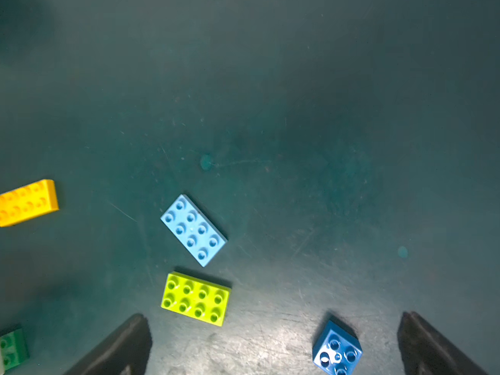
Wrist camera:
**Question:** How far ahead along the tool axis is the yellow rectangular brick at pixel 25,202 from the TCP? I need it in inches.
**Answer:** Around 7.4 inches forward.

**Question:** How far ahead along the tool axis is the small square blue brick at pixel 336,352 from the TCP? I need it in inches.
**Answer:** Around 3.3 inches forward.

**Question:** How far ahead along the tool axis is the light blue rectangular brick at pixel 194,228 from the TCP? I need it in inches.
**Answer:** Around 6.1 inches forward.

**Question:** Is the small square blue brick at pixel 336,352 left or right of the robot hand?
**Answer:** Right, judging by the image.

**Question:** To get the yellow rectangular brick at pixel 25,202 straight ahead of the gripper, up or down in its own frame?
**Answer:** Shift down.

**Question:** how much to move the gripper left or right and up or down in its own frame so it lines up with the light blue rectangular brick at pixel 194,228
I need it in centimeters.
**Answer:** Move 7.3 centimeters left and 6.7 centimeters down.

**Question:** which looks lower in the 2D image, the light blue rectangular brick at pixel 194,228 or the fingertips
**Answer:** The fingertips are lower in the 2D image.

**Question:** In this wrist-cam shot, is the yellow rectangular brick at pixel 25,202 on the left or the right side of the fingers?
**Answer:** The yellow rectangular brick at pixel 25,202? left.

